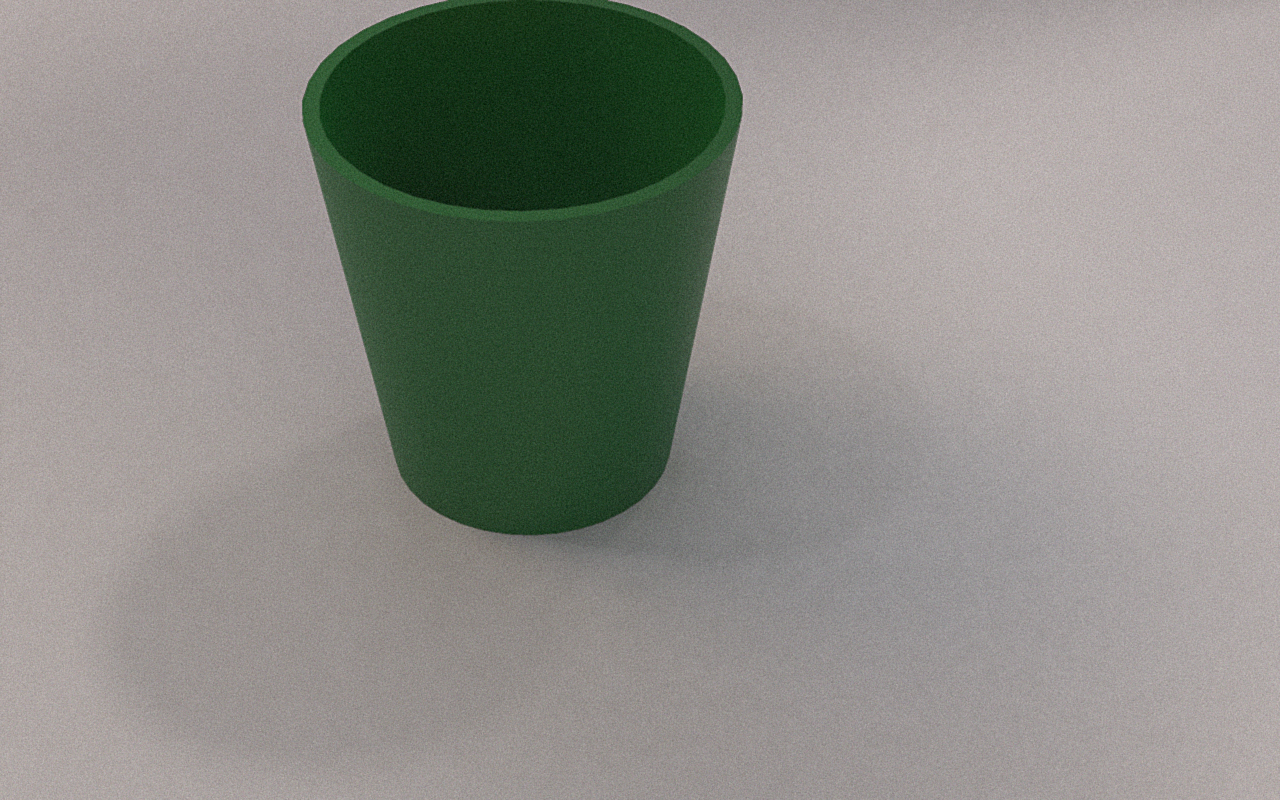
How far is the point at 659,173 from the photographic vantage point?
43.8cm

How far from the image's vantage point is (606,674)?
405mm

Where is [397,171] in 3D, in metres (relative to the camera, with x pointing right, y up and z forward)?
(-0.046, 0.043, 0.437)

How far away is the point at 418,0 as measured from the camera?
59.4cm

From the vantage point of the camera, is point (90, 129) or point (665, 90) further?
point (90, 129)

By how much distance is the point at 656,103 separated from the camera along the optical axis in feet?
1.421

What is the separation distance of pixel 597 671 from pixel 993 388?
113 millimetres

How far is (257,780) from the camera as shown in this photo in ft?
1.262

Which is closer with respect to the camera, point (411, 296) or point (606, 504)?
point (411, 296)

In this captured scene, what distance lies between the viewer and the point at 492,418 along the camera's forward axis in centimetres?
41.0

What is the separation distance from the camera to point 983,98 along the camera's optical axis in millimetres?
558

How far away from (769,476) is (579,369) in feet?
0.197

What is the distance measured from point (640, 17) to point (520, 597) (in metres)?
0.109

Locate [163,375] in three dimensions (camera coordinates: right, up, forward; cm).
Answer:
(-9.7, 0.5, 47.1)

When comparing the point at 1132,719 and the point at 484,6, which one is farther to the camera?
the point at 484,6

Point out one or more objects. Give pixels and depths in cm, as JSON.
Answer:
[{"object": "cup", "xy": [526, 306], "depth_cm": 38.9}]

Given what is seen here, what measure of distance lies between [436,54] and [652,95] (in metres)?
0.041

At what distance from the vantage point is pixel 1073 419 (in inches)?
18.17
